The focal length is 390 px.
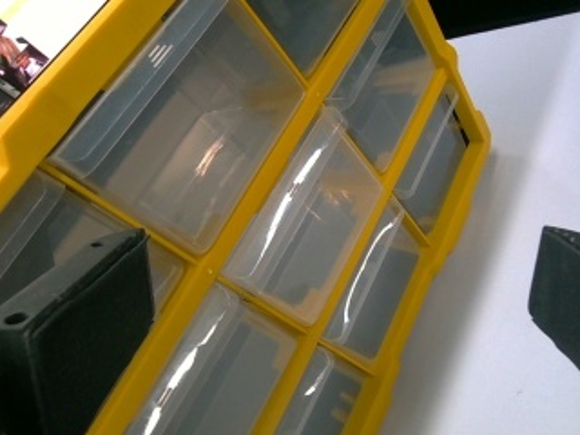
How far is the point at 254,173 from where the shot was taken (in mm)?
216

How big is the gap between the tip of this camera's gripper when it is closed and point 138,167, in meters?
0.104

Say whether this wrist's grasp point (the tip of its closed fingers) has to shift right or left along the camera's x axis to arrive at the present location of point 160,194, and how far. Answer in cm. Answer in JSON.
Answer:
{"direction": "left", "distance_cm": 7.2}

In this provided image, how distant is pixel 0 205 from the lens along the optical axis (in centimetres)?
13.8

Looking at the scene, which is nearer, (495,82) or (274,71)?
(274,71)

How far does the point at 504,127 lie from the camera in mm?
398

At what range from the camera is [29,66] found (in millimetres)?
1341

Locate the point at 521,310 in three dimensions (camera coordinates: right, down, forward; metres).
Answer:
(0.177, 0.072, 0.295)

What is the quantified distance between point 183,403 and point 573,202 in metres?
0.328

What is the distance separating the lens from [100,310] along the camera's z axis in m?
0.071

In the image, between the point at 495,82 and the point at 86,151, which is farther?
the point at 495,82

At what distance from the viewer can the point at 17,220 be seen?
0.142 metres

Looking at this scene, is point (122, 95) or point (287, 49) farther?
point (287, 49)

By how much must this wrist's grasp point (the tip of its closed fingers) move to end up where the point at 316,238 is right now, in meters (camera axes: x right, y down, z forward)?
(0.004, 0.006, 0.136)

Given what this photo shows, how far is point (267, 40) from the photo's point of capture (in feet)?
0.702

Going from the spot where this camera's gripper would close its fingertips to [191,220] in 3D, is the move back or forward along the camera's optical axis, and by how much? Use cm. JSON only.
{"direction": "forward", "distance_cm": 8.1}

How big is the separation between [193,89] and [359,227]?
0.145m

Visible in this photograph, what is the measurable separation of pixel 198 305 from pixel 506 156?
33.1 cm

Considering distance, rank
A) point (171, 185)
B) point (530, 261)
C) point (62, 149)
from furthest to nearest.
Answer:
point (530, 261) → point (171, 185) → point (62, 149)

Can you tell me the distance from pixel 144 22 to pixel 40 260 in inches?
4.13

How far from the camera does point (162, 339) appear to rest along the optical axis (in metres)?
0.189

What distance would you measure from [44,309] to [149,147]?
127 millimetres

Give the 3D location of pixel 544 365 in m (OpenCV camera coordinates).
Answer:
(0.178, 0.103, 0.268)

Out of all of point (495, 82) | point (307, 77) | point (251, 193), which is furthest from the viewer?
point (495, 82)

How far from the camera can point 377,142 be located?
283mm

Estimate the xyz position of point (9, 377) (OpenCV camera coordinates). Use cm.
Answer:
(-4.0, 2.3, 5.7)

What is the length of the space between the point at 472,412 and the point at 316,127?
230mm
